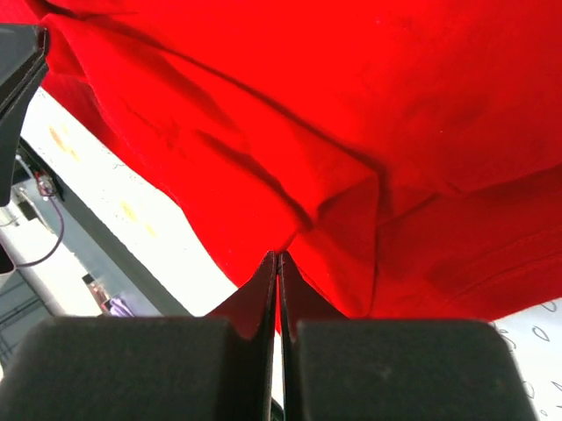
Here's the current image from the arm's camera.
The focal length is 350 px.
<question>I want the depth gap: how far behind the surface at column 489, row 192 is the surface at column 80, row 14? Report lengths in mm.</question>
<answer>Estimated 80 mm.</answer>
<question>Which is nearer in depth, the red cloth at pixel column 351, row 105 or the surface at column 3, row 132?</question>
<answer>The red cloth at pixel column 351, row 105 is closer.</answer>
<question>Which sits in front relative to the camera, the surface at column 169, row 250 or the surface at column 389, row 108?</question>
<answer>The surface at column 389, row 108 is closest.</answer>
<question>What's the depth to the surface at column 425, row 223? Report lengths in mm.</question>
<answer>Roughly 123 mm from the viewpoint.</answer>
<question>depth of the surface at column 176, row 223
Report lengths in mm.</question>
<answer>Around 297 mm.</answer>
